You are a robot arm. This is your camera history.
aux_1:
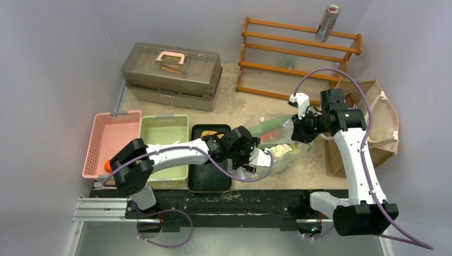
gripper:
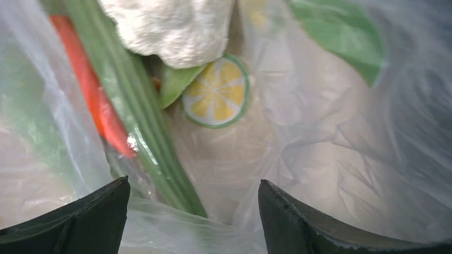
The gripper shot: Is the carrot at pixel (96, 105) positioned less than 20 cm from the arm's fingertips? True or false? true
